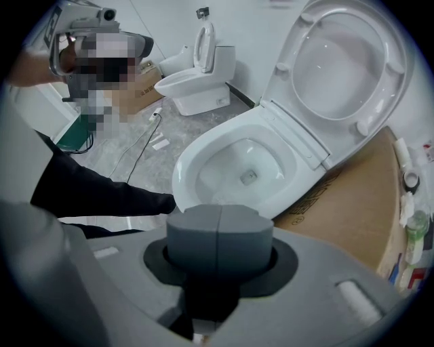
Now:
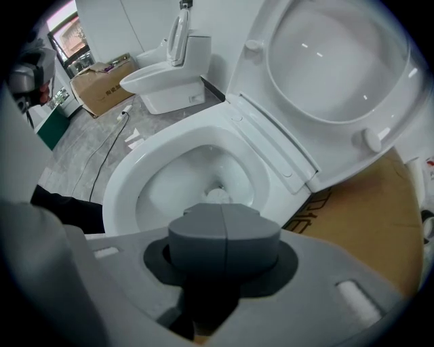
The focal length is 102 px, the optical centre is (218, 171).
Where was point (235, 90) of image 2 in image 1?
[268, 98]
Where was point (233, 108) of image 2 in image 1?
[267, 111]
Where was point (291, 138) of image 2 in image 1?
[309, 131]
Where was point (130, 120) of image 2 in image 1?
[163, 120]
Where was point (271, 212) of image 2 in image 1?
[298, 183]
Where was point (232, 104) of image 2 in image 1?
[265, 107]
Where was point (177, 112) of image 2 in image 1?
[206, 113]
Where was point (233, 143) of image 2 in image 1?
[267, 136]
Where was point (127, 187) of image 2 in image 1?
[192, 164]
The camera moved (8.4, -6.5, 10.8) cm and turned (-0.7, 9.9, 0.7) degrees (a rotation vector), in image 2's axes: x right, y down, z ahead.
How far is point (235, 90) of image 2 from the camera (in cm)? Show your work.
In image 1: (268, 98)
Lens distortion: too large to triangulate
Estimated depth ~ 26.3 cm
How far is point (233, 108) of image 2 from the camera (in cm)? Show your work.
In image 1: (267, 111)
Lens distortion: too large to triangulate
Estimated depth ~ 27.7 cm
